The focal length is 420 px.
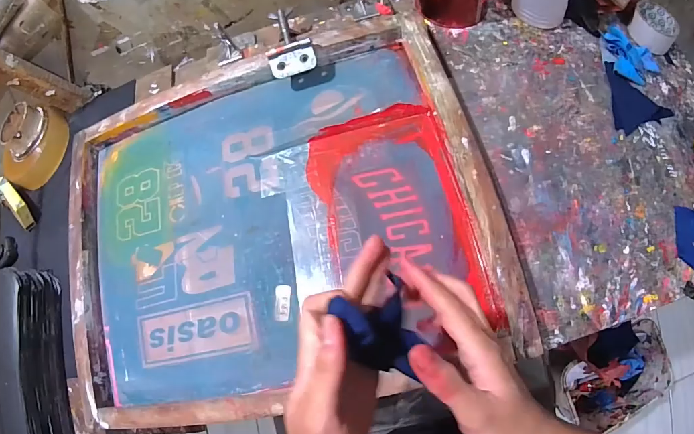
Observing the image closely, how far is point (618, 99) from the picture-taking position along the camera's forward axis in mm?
471

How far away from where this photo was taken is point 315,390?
0.737ft

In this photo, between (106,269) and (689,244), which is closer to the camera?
(689,244)

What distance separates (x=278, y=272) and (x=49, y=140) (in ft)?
1.597

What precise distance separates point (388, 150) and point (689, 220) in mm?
419

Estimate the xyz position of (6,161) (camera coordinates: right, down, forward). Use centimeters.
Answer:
(-60.3, -11.2, 54.7)

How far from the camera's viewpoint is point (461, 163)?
438mm

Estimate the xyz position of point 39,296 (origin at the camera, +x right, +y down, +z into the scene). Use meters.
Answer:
(-0.444, 0.108, 0.469)

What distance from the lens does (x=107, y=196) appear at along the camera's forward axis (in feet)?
1.794

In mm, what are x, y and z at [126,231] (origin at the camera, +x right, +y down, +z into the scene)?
(-309, 16, 523)

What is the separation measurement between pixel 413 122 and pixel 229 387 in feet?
1.268

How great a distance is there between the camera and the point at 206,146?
0.541 m

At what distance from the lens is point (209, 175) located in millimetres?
525

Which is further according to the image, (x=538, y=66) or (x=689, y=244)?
(x=538, y=66)

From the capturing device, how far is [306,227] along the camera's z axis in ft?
1.574

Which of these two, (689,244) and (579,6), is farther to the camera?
(579,6)

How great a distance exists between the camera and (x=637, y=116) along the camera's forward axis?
0.459m

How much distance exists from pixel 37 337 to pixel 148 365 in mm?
187

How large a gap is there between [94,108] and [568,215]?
765mm

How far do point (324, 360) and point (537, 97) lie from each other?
443mm

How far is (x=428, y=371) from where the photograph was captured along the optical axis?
0.771 ft
